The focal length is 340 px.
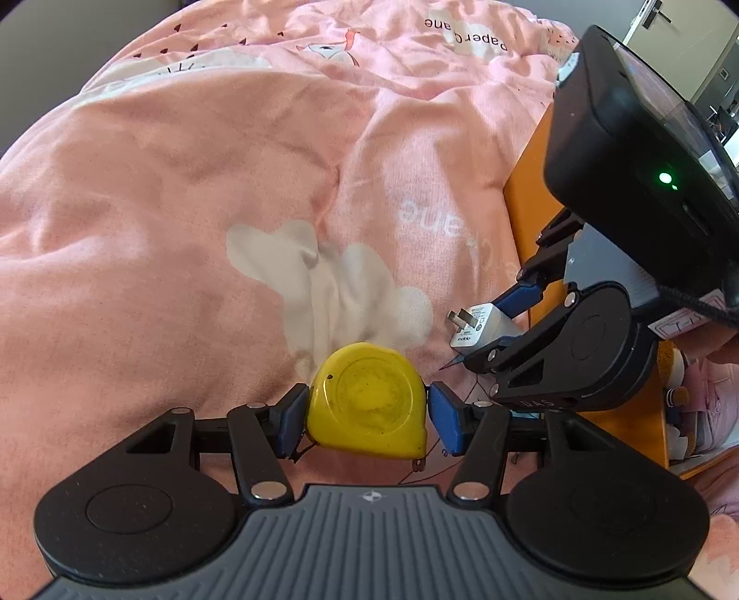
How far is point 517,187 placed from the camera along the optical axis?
0.297 metres

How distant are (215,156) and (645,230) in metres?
0.232

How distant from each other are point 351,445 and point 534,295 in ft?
0.491

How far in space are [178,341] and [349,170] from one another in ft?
0.596

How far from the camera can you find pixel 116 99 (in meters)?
0.155

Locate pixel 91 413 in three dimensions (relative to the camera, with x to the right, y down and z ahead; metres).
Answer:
(-0.091, 0.034, 0.081)

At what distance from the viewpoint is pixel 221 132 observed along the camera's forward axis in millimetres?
199

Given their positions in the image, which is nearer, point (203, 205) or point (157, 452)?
point (157, 452)

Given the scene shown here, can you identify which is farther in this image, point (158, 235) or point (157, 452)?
point (158, 235)

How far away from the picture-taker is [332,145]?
252mm

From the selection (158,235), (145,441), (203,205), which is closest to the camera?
(145,441)

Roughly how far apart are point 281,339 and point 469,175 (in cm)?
23.2

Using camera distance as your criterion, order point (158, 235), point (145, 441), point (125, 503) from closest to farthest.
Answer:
point (125, 503) → point (145, 441) → point (158, 235)

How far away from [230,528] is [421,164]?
0.890 ft

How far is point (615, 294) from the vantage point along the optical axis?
10.5 centimetres

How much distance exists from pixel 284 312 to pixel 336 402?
6.6 cm

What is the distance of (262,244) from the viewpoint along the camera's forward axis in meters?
0.191

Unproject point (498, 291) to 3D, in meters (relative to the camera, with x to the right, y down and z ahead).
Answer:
(0.100, -0.014, 0.260)

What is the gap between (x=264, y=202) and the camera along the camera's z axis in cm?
21.5

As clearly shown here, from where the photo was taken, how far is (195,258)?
0.138 metres

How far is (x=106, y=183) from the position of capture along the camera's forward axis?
0.125 meters

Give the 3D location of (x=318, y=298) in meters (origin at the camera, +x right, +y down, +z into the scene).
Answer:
(-0.032, -0.006, 0.206)
